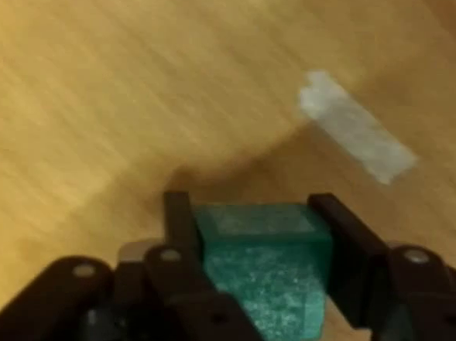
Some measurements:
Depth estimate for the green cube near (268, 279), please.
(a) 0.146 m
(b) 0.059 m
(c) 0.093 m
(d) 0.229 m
(a)
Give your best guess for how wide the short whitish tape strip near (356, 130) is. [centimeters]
1.3 cm.
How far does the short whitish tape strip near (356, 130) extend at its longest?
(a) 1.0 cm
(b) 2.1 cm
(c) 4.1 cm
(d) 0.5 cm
(c)
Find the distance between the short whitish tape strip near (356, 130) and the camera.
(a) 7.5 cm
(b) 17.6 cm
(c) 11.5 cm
(b)
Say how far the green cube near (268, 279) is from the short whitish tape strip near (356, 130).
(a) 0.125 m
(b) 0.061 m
(b)
